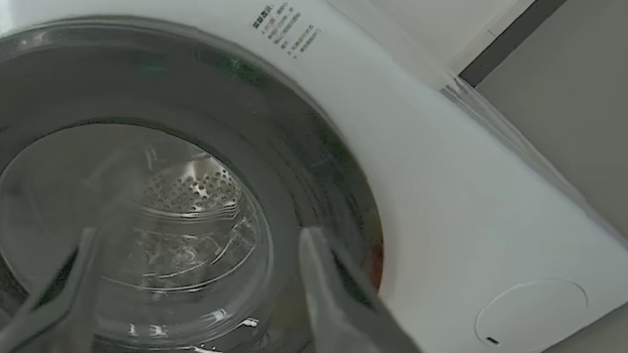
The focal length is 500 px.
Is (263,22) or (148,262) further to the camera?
(148,262)

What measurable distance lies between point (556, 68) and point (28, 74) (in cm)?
86.2

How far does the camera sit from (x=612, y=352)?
0.610m

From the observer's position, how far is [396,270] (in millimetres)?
544

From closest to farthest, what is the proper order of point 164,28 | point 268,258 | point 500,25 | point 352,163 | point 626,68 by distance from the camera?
point 164,28
point 352,163
point 268,258
point 626,68
point 500,25

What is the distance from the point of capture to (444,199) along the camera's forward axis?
1.646ft

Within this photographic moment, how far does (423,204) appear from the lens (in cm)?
50.2

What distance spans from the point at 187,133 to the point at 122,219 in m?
0.195

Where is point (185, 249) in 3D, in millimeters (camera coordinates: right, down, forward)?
(-155, 88, 589)

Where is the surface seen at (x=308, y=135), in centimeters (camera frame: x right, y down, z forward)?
(-0.6, -3.2, 40.8)

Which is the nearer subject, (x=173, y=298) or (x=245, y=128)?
(x=245, y=128)

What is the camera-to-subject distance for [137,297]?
61.0cm

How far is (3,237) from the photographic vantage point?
0.488 m

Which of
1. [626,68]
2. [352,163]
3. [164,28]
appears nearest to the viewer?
[164,28]

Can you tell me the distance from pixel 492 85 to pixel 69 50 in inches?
34.59

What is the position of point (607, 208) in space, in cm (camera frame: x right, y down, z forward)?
(36.2, 4.3, 72.2)

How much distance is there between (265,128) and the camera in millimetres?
406

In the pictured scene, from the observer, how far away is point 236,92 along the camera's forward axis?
38.4 cm

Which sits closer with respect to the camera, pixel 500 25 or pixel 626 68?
pixel 626 68

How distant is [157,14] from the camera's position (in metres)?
0.385

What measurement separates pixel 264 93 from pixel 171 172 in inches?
7.75

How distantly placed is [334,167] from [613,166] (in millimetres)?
495

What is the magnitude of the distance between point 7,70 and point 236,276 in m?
0.349
